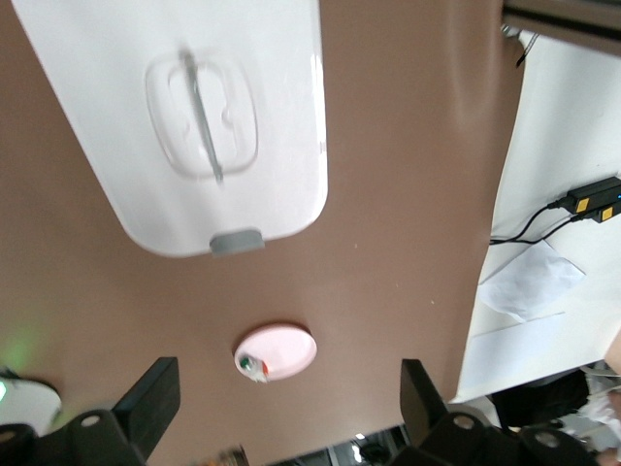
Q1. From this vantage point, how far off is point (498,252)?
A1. 823 millimetres

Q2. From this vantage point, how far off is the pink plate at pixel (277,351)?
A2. 833 millimetres

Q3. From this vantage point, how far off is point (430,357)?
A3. 1031 millimetres

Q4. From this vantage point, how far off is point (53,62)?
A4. 305 millimetres

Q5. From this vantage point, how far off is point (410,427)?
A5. 135 millimetres

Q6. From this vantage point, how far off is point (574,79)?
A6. 599 millimetres

